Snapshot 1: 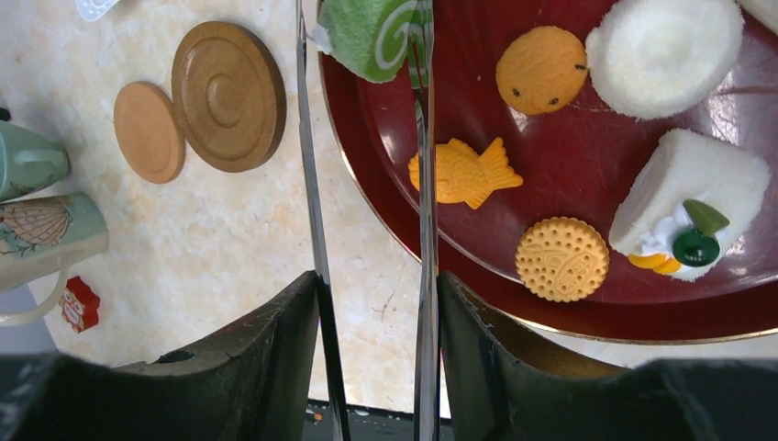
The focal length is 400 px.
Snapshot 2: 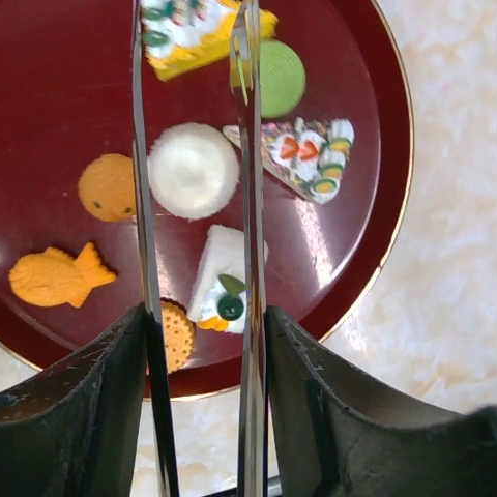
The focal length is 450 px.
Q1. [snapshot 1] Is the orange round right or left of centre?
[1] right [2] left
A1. 1

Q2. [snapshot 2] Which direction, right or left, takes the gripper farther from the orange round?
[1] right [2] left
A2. 1

